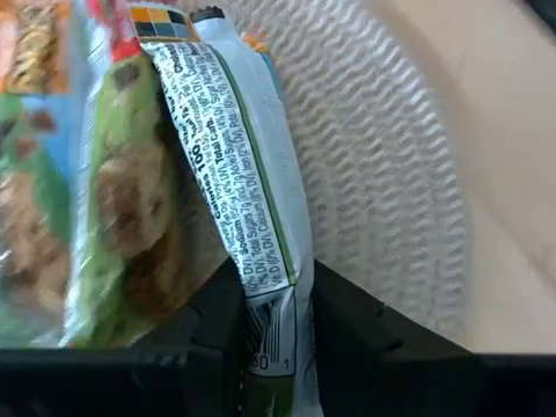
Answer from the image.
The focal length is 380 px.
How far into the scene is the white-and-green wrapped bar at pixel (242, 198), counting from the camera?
From the lens, the white-and-green wrapped bar at pixel (242, 198) is about 81mm away.
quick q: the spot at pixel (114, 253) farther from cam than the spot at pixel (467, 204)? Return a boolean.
False
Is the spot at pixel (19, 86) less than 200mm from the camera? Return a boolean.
True
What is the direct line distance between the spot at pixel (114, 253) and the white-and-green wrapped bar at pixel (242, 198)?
As the crow flies, the spot at pixel (114, 253) to the white-and-green wrapped bar at pixel (242, 198) is 35mm.
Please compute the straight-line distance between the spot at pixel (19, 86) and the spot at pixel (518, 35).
A straight line from the spot at pixel (19, 86) to the spot at pixel (518, 35) would be 152mm long.
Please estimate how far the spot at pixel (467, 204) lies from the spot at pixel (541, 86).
Taking depth into account, the spot at pixel (467, 204) and the spot at pixel (541, 86) are 44mm apart.
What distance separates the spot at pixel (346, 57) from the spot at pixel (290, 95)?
Straight-line distance, the spot at pixel (346, 57) to the spot at pixel (290, 95): 22mm.
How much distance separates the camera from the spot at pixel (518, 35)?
The distance from the camera to the spot at pixel (518, 35) is 124mm.
